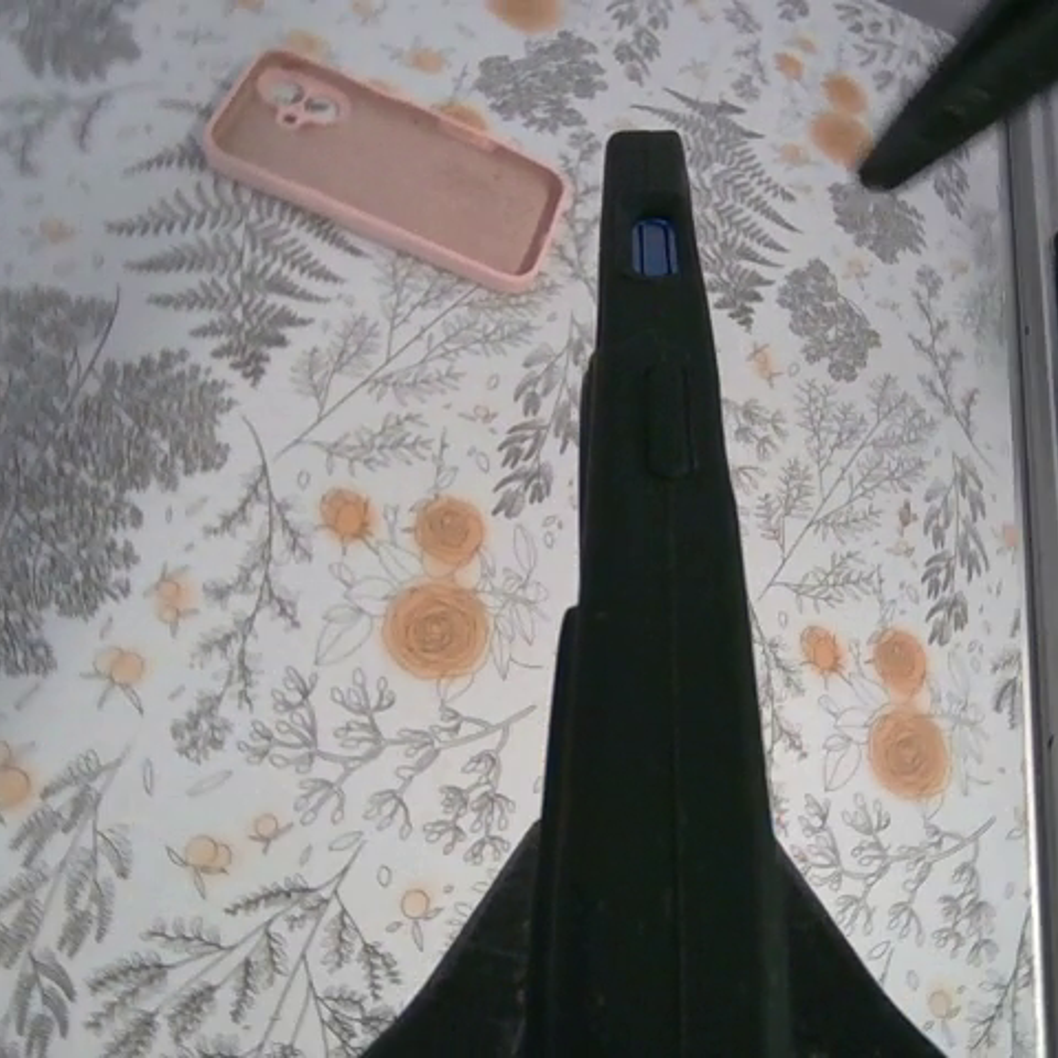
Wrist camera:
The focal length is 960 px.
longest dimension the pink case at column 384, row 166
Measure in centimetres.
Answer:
15.6 centimetres.
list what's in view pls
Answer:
A pink phone case, a floral-patterned surface, dark gripper parts and a greyish edge along the right side.
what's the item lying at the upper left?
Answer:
A pink phone case
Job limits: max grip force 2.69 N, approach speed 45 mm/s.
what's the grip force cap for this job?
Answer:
The grip force is capped at 2.69 N.
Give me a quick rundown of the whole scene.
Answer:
A pink phone case lies open side up on a white surface printed with grey leaves and orange flowers. A dark gripper finger reaches up from the bottom of the frame, and another dark tapered part comes in from the top right. A greyish edge or rail runs down the right side.
